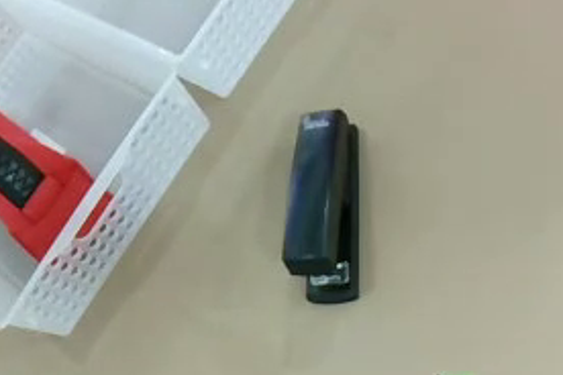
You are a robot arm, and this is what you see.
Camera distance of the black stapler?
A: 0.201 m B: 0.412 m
B
